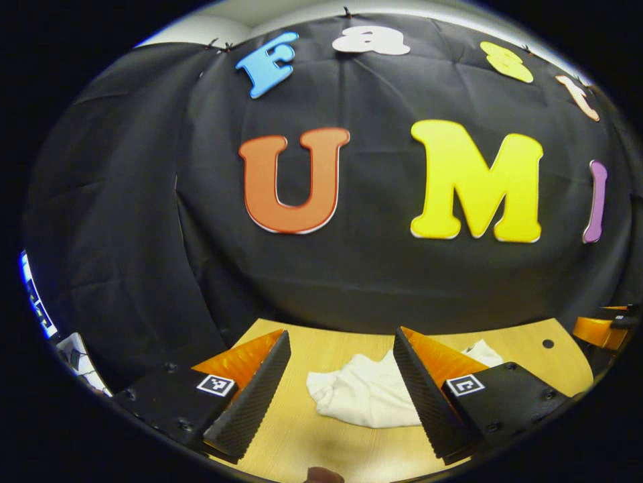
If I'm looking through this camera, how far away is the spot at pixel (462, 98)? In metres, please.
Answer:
It's roughly 0.376 metres from the lens.
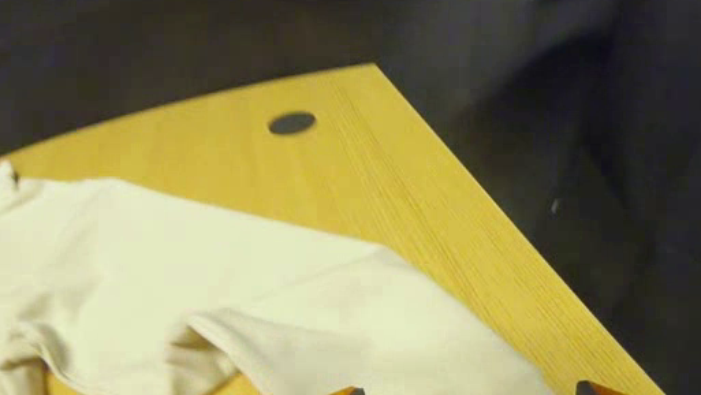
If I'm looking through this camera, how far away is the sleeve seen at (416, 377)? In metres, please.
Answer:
It's roughly 0.193 metres from the lens.
